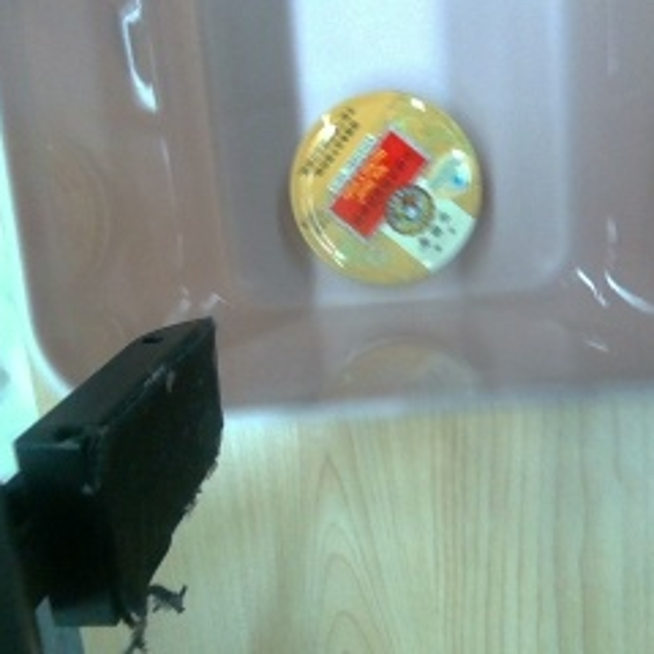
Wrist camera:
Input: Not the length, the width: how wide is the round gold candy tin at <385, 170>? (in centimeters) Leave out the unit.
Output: 7.5
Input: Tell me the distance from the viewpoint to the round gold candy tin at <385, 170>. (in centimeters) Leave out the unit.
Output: 23.5
